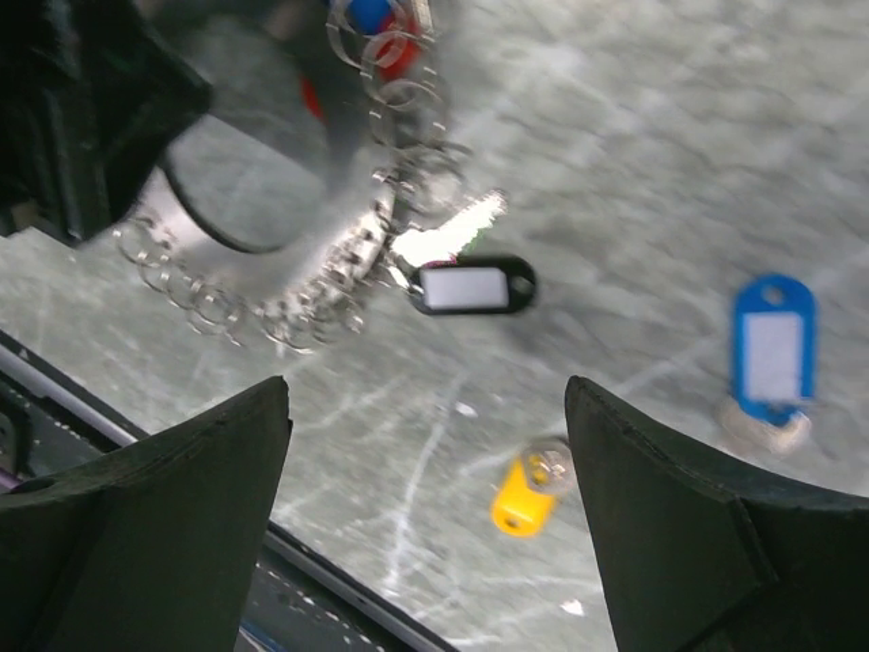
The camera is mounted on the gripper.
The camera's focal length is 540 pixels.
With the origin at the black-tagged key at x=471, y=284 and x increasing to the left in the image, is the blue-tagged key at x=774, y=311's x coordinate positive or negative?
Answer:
Negative
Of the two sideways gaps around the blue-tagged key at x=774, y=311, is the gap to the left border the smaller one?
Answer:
No
